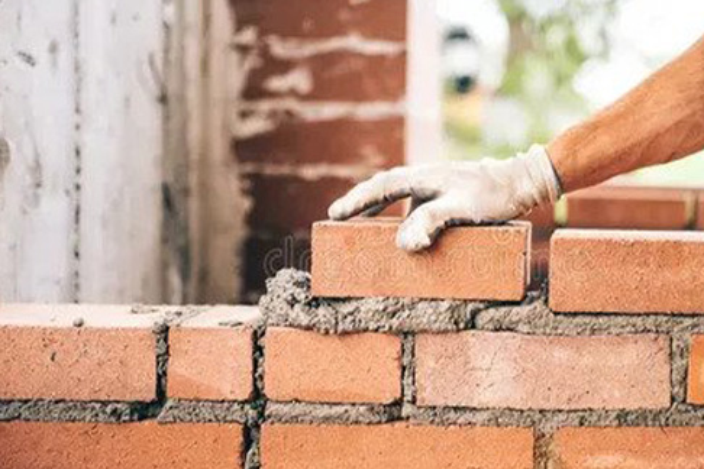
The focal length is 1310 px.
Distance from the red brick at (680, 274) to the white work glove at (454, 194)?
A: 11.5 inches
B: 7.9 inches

B: 7.9 inches

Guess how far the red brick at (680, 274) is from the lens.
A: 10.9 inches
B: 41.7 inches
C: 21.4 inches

B: 41.7 inches

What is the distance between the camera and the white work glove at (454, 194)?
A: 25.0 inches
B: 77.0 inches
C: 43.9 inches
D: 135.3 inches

C: 43.9 inches

